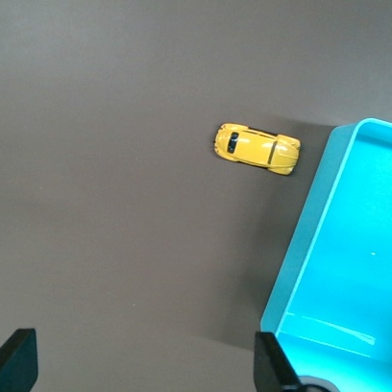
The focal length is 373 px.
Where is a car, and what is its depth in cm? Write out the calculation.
Pixel: (258, 150)
Opposite edges: (215, 136), (298, 159)
Size in pixels = √((298 - 215)² + (159 - 136)²) = 86 px
Actual size ≈ 10.9 cm
Depth = focal length · actual size / size in pixels = 373 · 10.9 / 86 = 47.3 cm
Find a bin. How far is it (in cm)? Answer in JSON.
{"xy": [298, 238], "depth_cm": 46.6}
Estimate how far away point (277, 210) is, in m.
0.505
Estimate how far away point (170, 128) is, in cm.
49.2
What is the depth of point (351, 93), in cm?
46.3
